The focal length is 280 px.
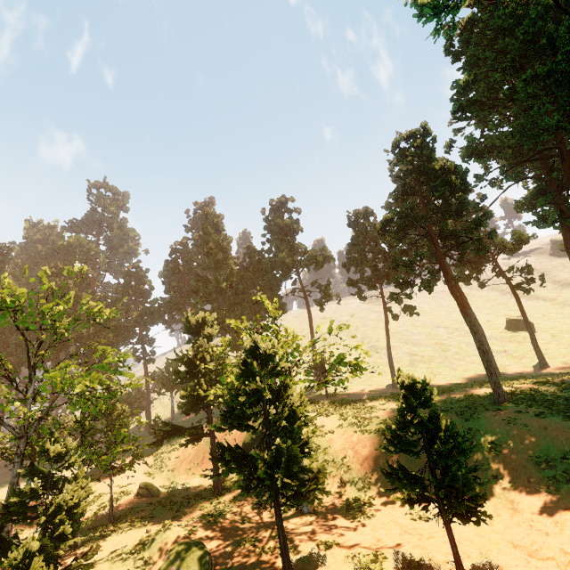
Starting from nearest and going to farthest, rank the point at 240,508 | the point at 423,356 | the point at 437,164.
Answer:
the point at 240,508
the point at 437,164
the point at 423,356

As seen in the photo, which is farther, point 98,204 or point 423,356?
point 98,204

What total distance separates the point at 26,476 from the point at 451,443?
14.6 metres

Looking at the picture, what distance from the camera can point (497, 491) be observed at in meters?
13.1

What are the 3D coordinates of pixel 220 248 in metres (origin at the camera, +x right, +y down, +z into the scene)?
(-10.56, -5.90, 46.62)

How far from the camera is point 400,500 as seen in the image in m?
10.5

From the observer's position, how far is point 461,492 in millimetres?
8008

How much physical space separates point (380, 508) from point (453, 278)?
2500cm

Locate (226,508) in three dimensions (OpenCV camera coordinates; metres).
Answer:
(-3.33, 12.80, 16.28)

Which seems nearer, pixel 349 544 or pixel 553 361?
pixel 349 544

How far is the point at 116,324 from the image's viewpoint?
4619cm

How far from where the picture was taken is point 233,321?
1739 cm

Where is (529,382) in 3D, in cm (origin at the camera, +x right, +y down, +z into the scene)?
(1934, 772, 2255)

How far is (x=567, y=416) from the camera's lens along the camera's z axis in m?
15.0

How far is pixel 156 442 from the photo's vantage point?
19.9 m

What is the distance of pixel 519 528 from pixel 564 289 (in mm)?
82841

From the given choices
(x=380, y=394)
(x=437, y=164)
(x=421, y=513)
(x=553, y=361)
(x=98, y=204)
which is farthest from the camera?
(x=98, y=204)

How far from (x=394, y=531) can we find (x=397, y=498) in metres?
3.11

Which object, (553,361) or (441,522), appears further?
(553,361)

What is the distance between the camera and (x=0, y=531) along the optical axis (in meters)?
12.3

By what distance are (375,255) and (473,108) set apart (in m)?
17.4

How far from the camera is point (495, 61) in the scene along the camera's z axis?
22.1 meters

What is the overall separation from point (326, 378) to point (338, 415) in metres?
11.4
